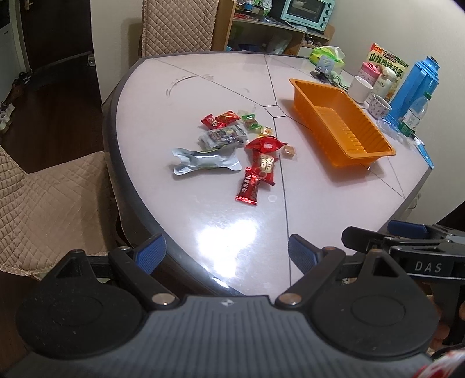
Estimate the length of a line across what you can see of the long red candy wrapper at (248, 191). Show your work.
Real size ≈ 5.0 cm
Endpoints: (245, 202), (255, 172)
Size in the image = sqrt((255 - 245)^2 + (202 - 172)^2) = 32 px
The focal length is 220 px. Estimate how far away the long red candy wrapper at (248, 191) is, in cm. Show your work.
Distance = focal length * real size / size in the image = 220 * 5.0 / 32 = 34.4 cm
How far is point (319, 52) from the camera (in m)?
0.779
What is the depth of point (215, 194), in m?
0.338
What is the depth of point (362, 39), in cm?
105.1
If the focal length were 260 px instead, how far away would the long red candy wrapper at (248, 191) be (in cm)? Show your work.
Distance = focal length * real size / size in the image = 260 * 5.0 / 32 = 40.6 cm
